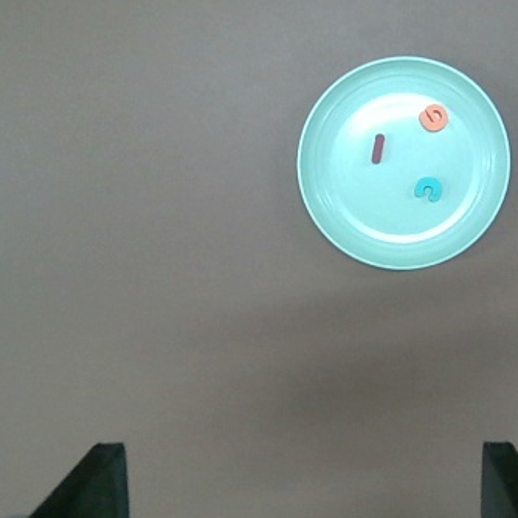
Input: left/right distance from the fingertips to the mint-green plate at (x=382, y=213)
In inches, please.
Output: 1.8 inches to the right.
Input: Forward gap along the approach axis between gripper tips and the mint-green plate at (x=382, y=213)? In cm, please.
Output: 42.3 centimeters.
